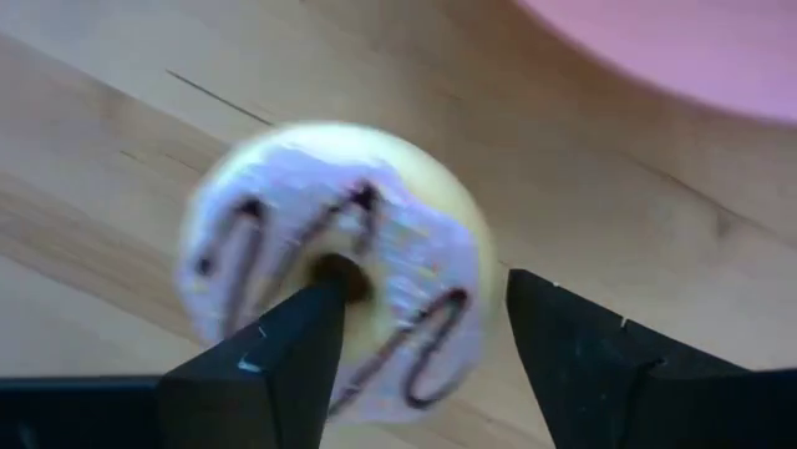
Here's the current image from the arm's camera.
the lilac-frosted donut at (343, 270) left-right offset: 1 inch to the left
